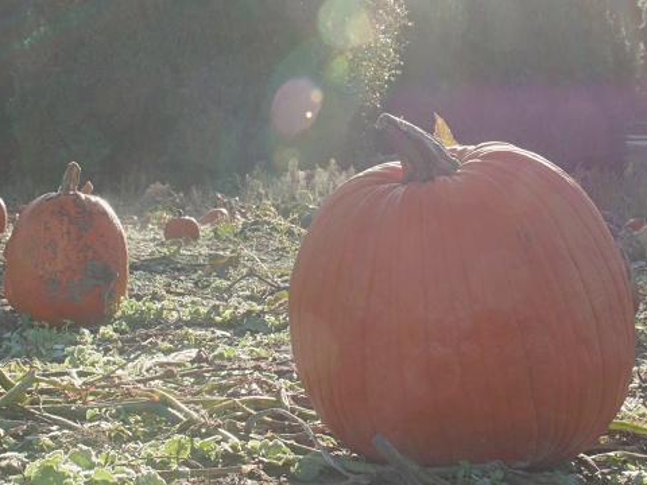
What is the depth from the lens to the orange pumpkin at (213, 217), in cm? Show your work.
Edge pixels: (197, 221), (228, 212)
True span across the line of sight: about 33.9 cm
Apparent span = sqrt((228 - 197)^2 + (221 - 212)^2) = 32 px
Focal length: about 950 px
Distance from the camera = focal length * true span / apparent span = 950 * 33.9 / 32 = 1006.4 cm
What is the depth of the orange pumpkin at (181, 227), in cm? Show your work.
Edge pixels: (163, 229), (200, 229)
True span across the line of sight: about 32.7 cm
Apparent span = 200 - 163 = 37 px
Distance from the camera = focal length * true span / apparent span = 950 * 32.7 / 37 = 839.6 cm
